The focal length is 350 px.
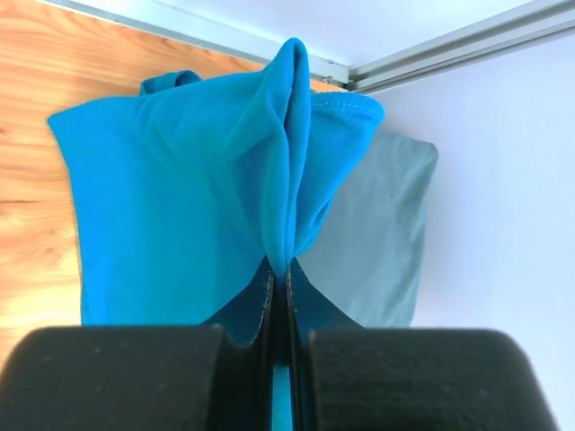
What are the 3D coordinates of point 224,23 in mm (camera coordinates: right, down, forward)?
(-58, -185, 336)

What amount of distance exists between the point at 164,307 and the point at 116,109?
0.464 feet

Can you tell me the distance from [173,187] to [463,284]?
346 mm

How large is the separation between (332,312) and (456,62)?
0.408 meters

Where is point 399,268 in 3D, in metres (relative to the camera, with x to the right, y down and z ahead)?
(0.122, 0.057, 0.367)

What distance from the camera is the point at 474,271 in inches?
15.41

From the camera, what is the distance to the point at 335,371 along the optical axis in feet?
0.101

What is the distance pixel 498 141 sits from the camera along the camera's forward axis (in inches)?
14.46

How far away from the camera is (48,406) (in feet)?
0.096

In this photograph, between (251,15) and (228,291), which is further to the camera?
(251,15)

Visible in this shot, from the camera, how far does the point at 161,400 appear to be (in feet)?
0.097

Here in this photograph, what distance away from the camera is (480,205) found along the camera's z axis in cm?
38.4

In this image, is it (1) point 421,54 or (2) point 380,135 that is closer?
(2) point 380,135

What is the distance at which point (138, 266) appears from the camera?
24.2cm

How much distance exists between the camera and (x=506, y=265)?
1.203ft

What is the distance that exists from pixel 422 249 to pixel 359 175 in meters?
0.126

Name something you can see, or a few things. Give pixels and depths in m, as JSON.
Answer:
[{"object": "smooth teal cloth", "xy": [171, 206], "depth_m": 0.230}]

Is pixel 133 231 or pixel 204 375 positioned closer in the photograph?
pixel 204 375
